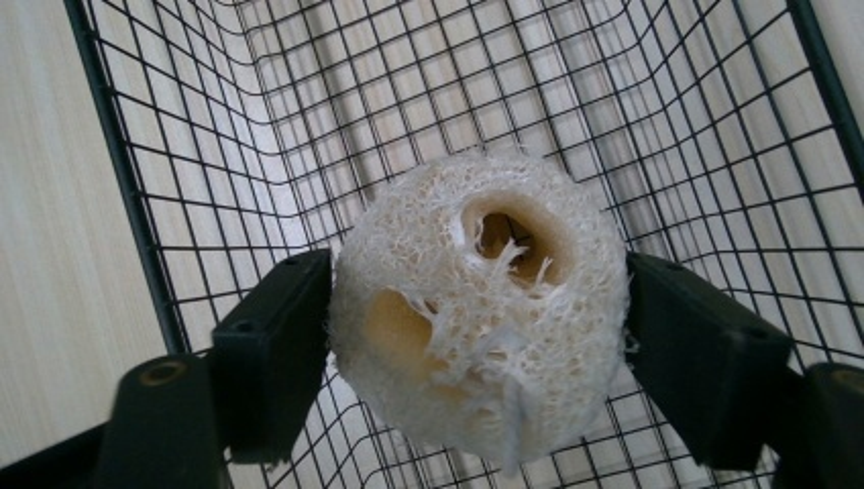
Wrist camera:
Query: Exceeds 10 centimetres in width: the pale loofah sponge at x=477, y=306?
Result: no
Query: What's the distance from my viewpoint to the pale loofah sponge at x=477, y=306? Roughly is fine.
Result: 8 centimetres.
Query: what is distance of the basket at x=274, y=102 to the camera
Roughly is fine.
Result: 18 centimetres.
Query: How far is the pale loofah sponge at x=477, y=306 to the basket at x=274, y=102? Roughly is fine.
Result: Straight line: 14 centimetres.
